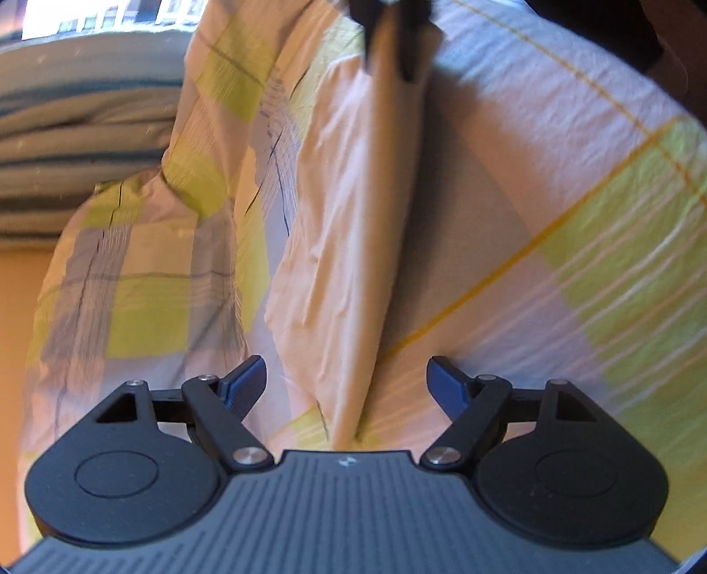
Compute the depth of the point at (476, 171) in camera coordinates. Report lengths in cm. 13
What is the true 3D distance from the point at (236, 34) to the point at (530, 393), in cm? 63
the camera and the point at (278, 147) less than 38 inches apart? Yes.
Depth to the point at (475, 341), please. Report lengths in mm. 128
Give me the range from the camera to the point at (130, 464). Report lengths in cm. 5
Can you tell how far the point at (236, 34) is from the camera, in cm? 42
